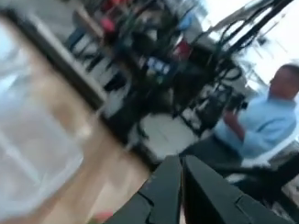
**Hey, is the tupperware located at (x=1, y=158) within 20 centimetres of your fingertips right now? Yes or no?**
No

